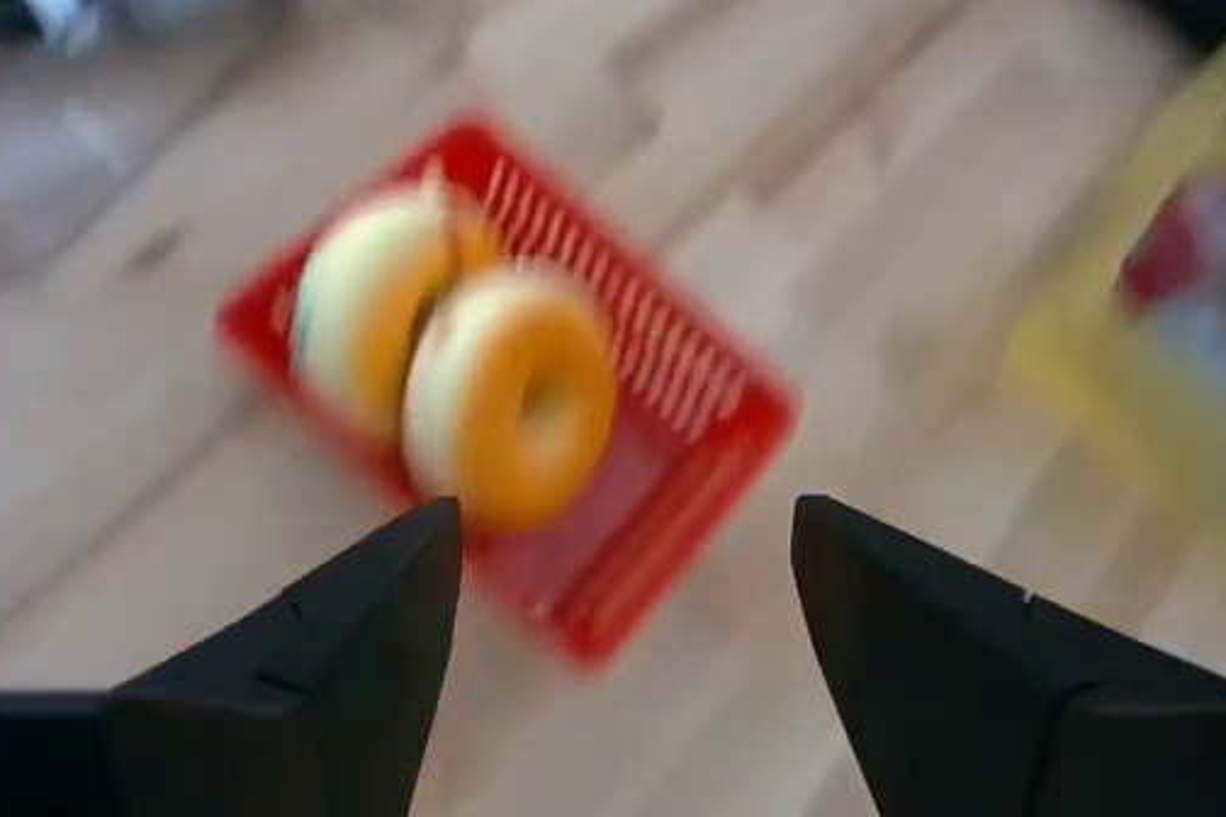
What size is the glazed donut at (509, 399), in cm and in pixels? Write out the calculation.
True size ≈ 7.8 cm
Edge pixels: (477, 521), (544, 270)
Size in the image = sqrt((544 - 477)^2 + (521 - 270)^2) = 260 px
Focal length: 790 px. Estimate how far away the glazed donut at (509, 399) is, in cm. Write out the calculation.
Distance = focal length * true size / size in the image = 790 * 7.8 / 260 = 23.7 cm
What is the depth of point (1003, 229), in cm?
37.2
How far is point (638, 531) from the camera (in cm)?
27.1
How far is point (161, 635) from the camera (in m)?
0.25
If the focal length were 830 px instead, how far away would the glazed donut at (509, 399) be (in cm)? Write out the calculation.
Distance = focal length * true size / size in the image = 830 * 7.8 / 260 = 24.9 cm
